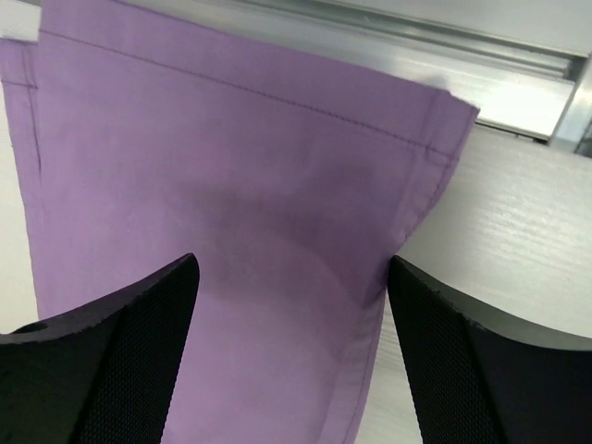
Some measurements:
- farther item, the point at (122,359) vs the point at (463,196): point at (463,196)
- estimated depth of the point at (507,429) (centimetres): 7.0
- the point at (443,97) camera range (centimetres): 13.2
